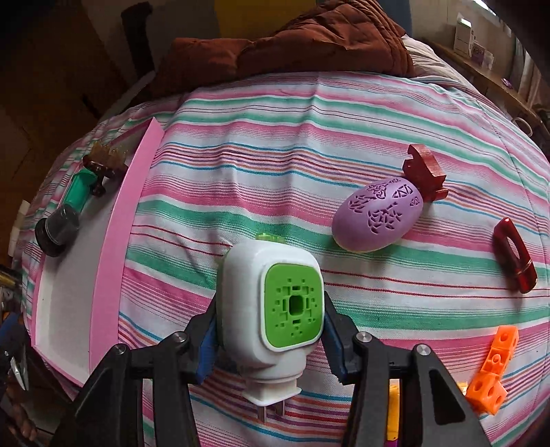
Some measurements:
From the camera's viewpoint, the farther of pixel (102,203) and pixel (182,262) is pixel (102,203).
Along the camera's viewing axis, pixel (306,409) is 9 centimeters out.
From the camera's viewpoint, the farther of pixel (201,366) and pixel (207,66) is pixel (207,66).
